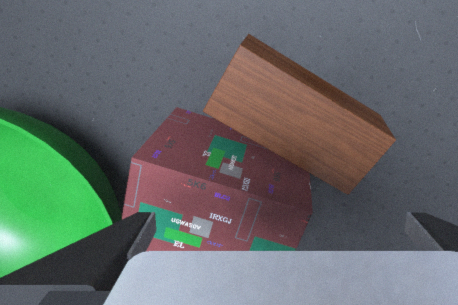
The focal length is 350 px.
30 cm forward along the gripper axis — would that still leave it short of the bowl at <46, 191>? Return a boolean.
False
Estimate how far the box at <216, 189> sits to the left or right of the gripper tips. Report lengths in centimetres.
3.0 cm left.
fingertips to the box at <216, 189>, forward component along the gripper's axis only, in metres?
0.046 m.
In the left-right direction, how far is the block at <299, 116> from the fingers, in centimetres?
1.5 cm right.
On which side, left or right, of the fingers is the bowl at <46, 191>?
Left.
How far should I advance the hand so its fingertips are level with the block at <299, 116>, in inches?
2.9 in.
